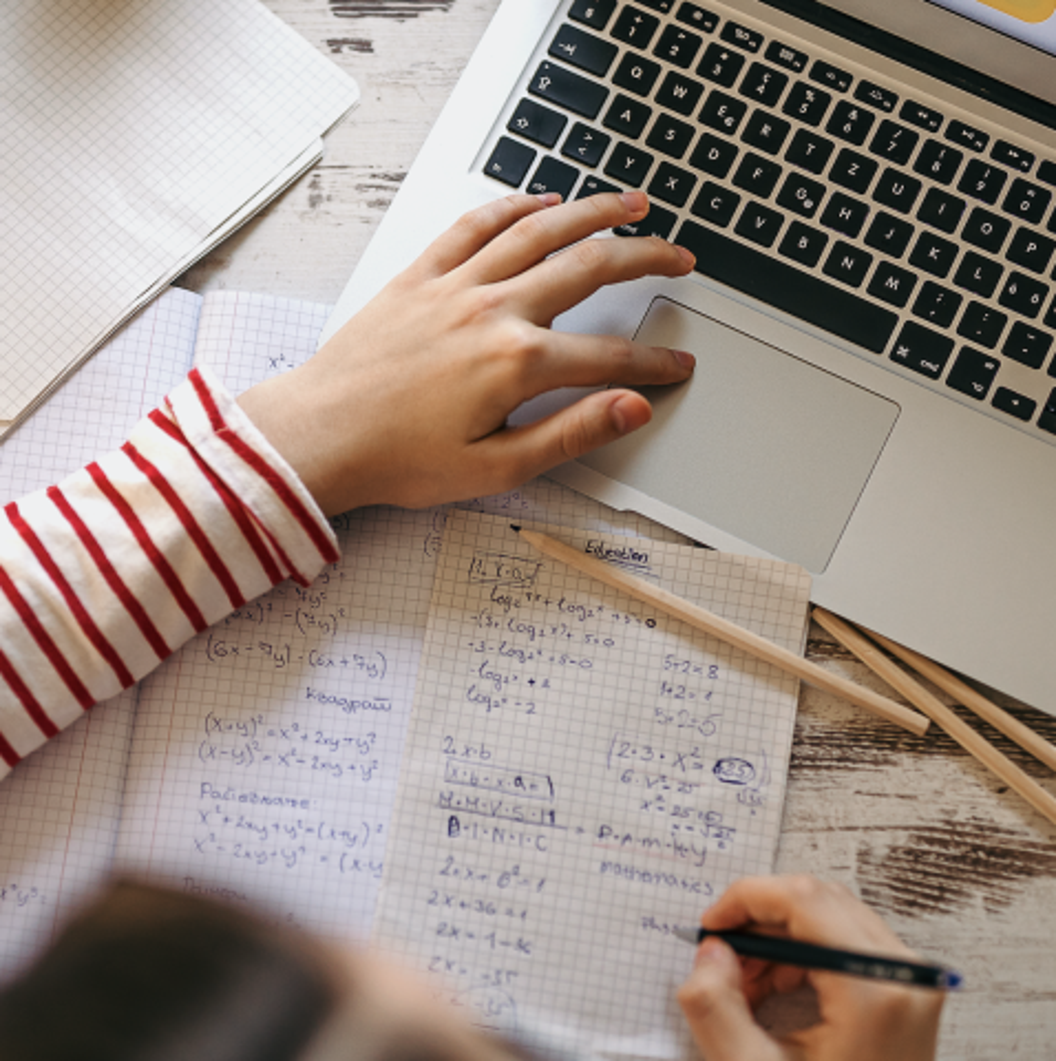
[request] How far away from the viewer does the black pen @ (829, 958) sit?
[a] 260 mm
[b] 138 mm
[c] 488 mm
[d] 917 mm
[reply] c
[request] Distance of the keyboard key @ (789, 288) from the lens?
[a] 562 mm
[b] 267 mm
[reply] a
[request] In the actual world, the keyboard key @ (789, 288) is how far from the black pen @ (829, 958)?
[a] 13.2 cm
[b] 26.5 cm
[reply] b
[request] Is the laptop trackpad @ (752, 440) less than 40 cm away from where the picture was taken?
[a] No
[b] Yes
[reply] a
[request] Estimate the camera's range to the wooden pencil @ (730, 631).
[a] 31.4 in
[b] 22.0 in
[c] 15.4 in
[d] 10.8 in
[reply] b
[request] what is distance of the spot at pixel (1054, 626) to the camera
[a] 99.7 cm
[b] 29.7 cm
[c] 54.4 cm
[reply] c
